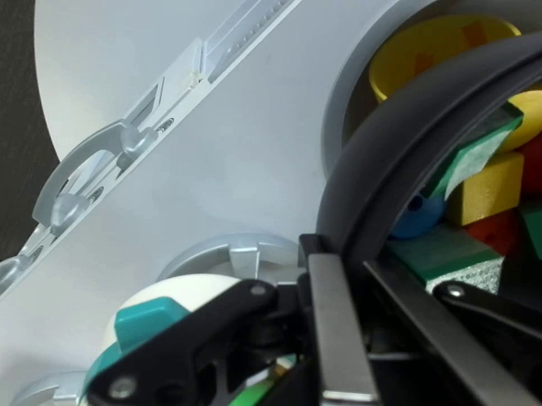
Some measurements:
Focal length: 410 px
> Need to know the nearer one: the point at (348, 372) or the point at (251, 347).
The point at (348, 372).
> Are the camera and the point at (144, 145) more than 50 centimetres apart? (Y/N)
N.
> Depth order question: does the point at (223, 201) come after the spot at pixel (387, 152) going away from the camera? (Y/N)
Y.
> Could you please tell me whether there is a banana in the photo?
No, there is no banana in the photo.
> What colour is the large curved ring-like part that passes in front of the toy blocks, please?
The large curved part is black.
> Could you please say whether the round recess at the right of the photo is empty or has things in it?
It has things in it.
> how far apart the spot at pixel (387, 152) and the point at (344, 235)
2.9 centimetres.
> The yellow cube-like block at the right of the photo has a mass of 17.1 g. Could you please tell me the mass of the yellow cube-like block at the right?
17.1 g
